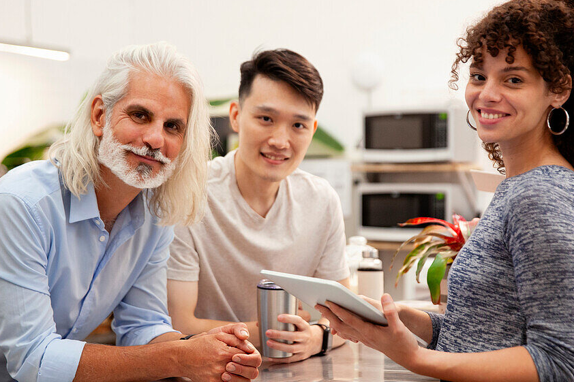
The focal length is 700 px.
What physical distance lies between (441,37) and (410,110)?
69 cm

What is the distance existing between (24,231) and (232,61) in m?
4.03

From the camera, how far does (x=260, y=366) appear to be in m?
1.41

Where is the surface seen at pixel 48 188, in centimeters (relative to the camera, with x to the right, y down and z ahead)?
(-45, 0, 132)

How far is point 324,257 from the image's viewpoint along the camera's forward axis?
2.01 m

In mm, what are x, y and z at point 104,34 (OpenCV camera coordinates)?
(-1393, -1199, 5419)

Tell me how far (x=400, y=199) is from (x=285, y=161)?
2286 millimetres

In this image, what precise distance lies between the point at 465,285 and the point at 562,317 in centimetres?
17

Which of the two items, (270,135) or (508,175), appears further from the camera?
(270,135)

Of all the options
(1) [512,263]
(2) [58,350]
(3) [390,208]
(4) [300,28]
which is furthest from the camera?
(4) [300,28]

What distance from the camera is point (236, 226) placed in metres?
1.90

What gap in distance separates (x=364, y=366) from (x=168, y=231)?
0.53 meters

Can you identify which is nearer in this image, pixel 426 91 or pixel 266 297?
pixel 266 297

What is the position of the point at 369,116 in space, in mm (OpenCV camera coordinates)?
(487, -444, 4147)

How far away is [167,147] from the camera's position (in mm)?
1449

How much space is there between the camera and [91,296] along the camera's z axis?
141 centimetres

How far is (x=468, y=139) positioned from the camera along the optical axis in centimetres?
396

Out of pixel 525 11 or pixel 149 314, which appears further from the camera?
pixel 149 314

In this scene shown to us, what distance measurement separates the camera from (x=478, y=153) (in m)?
4.02

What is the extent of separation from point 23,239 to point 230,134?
3468 millimetres

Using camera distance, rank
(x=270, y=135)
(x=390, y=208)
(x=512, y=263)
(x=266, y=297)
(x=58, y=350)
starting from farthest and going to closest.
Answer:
1. (x=390, y=208)
2. (x=270, y=135)
3. (x=266, y=297)
4. (x=58, y=350)
5. (x=512, y=263)

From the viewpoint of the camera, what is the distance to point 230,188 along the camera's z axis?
1950mm

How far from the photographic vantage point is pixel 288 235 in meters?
1.95
